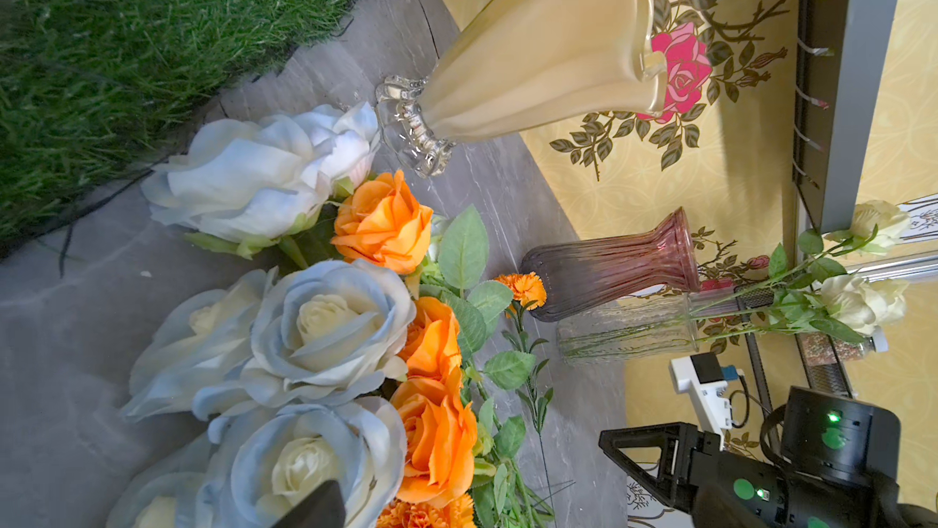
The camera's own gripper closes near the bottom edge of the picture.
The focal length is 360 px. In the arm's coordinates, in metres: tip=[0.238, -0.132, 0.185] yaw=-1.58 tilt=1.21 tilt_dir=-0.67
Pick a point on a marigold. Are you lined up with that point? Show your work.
Marigold: at (523, 283)
Where the gripper would land, going straight down: (297, 482)
Error right in the picture ≈ 0.245 m
Error up in the picture ≈ 0.179 m
Picture right, in the arm's axes = (cos(yaw), sin(yaw)) = (cos(-1.58), sin(-1.58)) = (-0.009, -1.000)
Picture up, in the arm's axes = (-sin(yaw), cos(yaw)) = (1.000, -0.009)
Move = error right · picture right + error up · picture up = 0.245 · (-0.009, -1.000) + 0.179 · (1.000, -0.009) = (0.177, -0.247) m
New position = tip + move = (0.238, -0.132) + (0.177, -0.247) = (0.415, -0.379) m
Length of the move = √(0.177² + (-0.247)²) = 0.304 m
Lined up (within 0.02 m)? 0.304 ≥ 0.02, so no
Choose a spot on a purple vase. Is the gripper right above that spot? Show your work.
Purple vase: at (591, 272)
Where the gripper would land, going straight down: (297, 482)
Error right in the picture ≈ 0.315 m
Error up in the picture ≈ 0.206 m
Picture right, in the arm's axes = (cos(yaw), sin(yaw)) = (cos(-1.58), sin(-1.58)) = (-0.009, -1.000)
Picture up, in the arm's axes = (-sin(yaw), cos(yaw)) = (1.000, -0.009)
Move = error right · picture right + error up · picture up = 0.315 · (-0.009, -1.000) + 0.206 · (1.000, -0.009) = (0.203, -0.317) m
New position = tip + move = (0.238, -0.132) + (0.203, -0.317) = (0.441, -0.449) m
Length of the move = √(0.203² + (-0.317)²) = 0.376 m
Lined up (within 0.02 m)? 0.376 ≥ 0.02, so no
